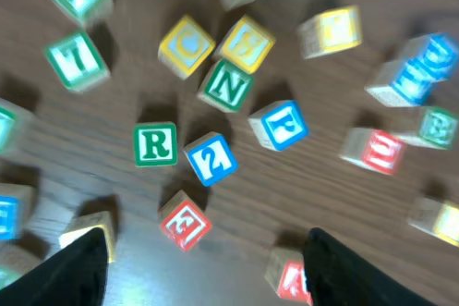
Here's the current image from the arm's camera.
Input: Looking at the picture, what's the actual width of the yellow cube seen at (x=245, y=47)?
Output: 3.2 cm
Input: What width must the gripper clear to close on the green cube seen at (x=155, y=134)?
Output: 3.0 cm
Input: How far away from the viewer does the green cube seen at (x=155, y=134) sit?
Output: 21.4 cm
